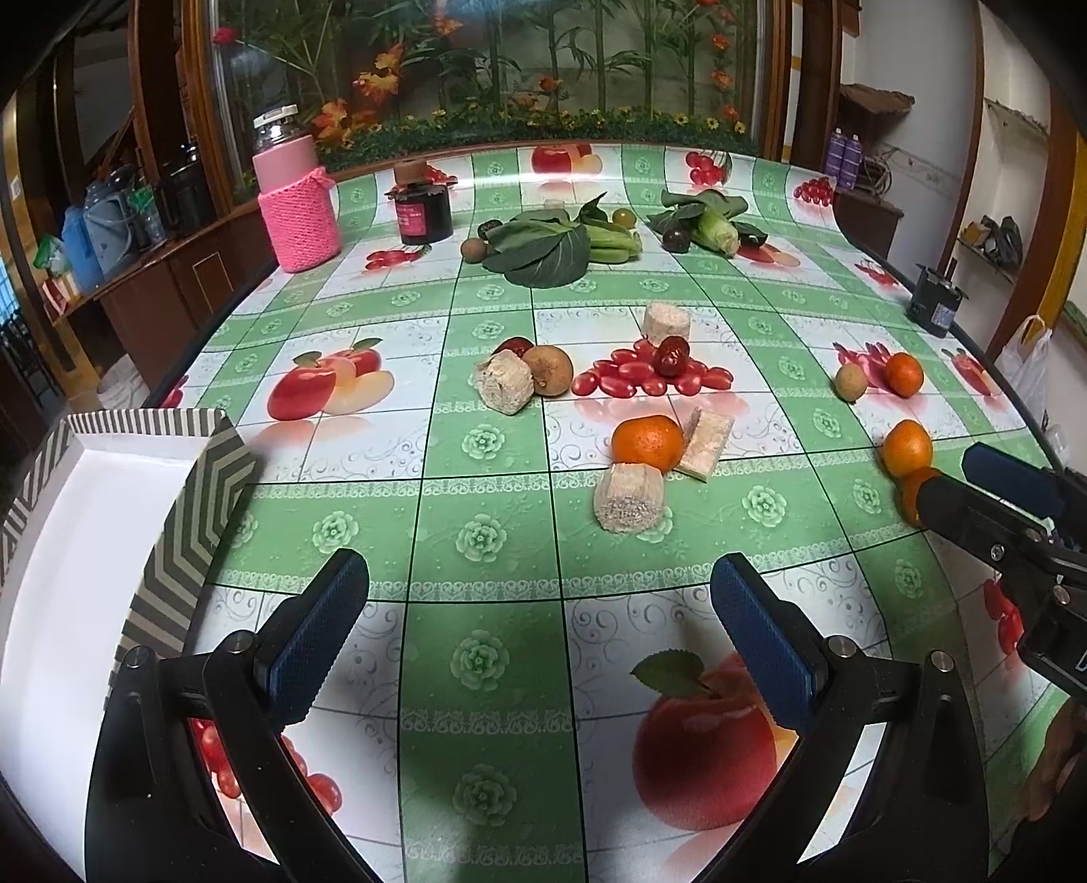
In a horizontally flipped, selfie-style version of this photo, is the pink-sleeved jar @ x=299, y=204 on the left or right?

right

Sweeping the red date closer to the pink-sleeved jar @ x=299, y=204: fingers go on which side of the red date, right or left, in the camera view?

right

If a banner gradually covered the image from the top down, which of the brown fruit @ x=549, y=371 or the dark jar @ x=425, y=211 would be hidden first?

the dark jar

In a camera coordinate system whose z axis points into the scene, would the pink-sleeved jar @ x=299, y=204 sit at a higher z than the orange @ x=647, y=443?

yes

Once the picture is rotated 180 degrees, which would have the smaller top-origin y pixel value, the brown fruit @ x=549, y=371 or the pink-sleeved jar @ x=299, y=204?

the brown fruit

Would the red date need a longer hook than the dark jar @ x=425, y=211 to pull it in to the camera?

no

